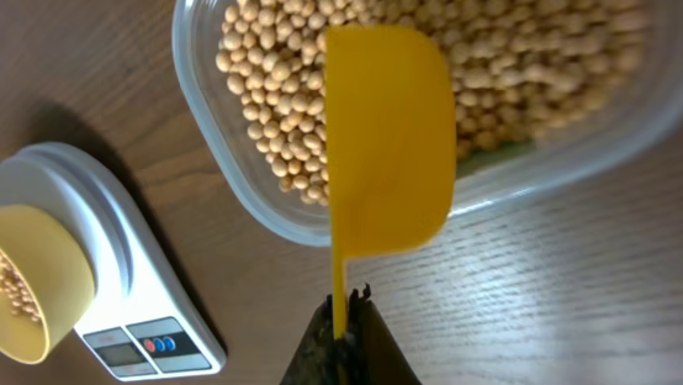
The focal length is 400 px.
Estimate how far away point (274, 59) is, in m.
0.16
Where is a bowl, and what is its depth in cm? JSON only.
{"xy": [646, 109], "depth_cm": 10.5}
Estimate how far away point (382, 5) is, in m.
0.14
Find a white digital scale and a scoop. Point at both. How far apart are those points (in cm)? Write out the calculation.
White digital scale: pixel (142, 328), depth ~ 32.9 cm
Scoop: pixel (391, 107), depth ~ 9.2 cm
Difference in the image plane ~ 21.7 cm
Depth difference = 32.9 - 9.2 = 23.7 cm
Straight-line distance = sqrt(difference in the image plane**2 + depth difference**2) = sqrt(21.7**2 + 23.7**2) = 32.1 cm
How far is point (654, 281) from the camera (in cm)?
18.2
